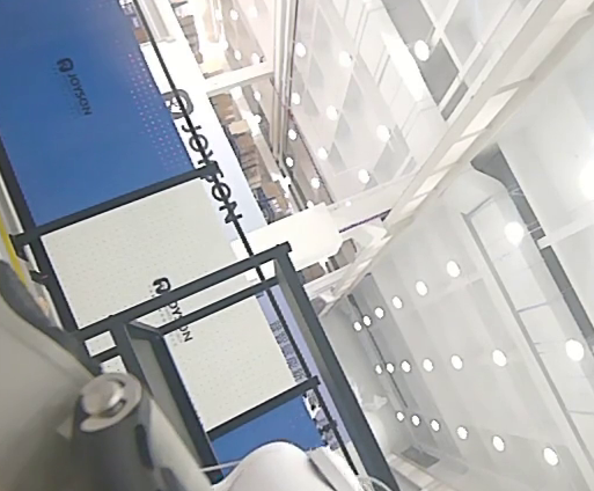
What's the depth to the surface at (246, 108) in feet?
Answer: 22.4 feet.
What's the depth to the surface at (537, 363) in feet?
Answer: 19.8 feet.
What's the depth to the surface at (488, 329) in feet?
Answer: 21.6 feet.
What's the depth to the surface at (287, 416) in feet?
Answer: 10.4 feet.
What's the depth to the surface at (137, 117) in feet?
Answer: 11.2 feet.
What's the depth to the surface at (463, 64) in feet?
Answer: 19.1 feet.
